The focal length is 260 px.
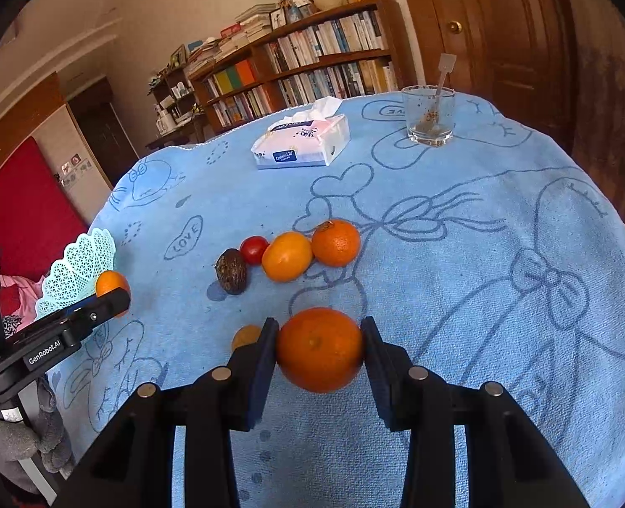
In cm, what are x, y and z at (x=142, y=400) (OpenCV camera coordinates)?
(-5.2, 4.4, 5.7)

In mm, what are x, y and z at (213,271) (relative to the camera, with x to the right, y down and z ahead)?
(-103, 18, 255)

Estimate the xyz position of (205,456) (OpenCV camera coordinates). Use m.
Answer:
(-0.025, 0.046, 0.042)

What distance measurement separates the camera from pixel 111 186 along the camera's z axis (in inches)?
106.81

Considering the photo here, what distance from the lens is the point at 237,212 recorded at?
0.318 meters

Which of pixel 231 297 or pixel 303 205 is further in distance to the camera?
pixel 303 205

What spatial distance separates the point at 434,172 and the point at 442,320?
176mm

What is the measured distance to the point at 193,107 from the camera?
6.794 ft

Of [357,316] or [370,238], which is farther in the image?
[370,238]

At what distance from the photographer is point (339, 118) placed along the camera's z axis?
0.333 m

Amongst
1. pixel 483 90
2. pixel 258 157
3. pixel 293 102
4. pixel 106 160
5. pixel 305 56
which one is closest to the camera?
pixel 258 157

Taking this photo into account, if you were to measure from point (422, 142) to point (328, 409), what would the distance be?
0.323m

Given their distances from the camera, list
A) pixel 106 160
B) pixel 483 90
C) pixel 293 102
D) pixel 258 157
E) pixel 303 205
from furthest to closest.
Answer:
pixel 106 160
pixel 293 102
pixel 483 90
pixel 258 157
pixel 303 205

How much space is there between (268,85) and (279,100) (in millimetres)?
129

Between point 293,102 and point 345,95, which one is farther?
point 293,102

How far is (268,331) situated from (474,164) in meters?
0.282

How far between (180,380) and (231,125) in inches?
81.86

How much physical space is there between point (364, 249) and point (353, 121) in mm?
306

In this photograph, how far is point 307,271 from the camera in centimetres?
21.5

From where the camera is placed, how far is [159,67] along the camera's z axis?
1868 mm

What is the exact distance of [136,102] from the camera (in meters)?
2.843

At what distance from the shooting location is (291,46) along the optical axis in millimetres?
1091

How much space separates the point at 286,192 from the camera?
0.310 metres
